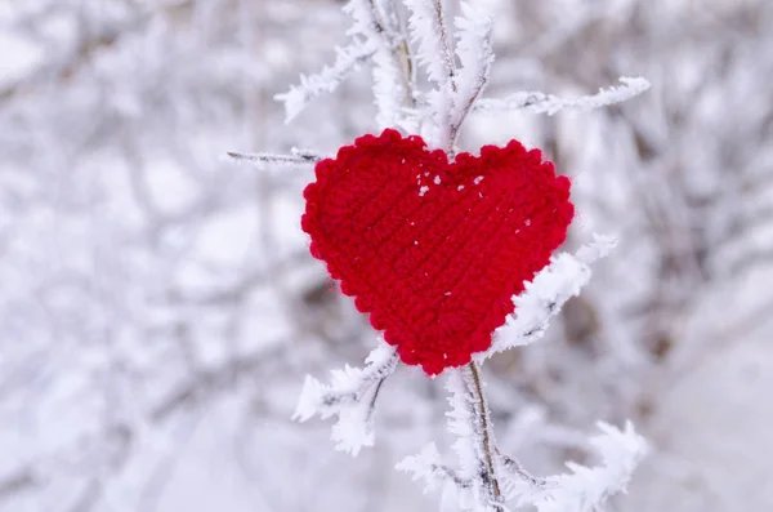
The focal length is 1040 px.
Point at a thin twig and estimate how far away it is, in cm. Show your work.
Pixel: (486, 431)
Edge pixels: (473, 361), (500, 508)
Apparent size = √((500 − 473)² + (508 − 361)²) = 149 px
Physical size ≈ 4.6 cm
Depth = focal length × physical size ÷ apparent size = 1040 × 4.6 ÷ 149 = 32.1 cm
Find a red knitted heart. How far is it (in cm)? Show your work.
Pixel: (436, 237)
Edge pixels: (302, 225), (557, 245)
Apparent size = √((557 − 302)² + (245 − 225)²) = 256 px
Physical size ≈ 8.0 cm
Depth = focal length × physical size ÷ apparent size = 1040 × 8.0 ÷ 256 = 32.5 cm
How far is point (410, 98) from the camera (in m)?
0.357
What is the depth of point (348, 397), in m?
0.318
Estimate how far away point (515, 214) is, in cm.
32.7
